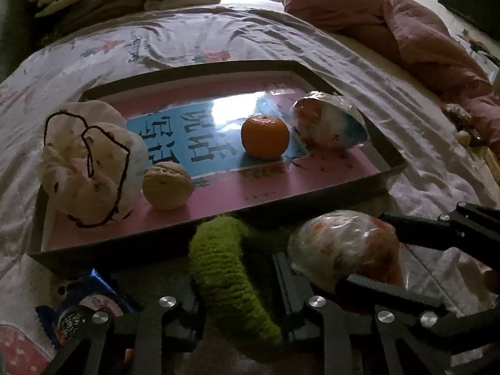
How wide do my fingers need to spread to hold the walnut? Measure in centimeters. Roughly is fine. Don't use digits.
Three centimetres
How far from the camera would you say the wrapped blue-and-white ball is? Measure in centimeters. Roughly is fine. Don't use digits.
Seventeen centimetres
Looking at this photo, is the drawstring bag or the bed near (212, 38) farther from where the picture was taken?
The bed
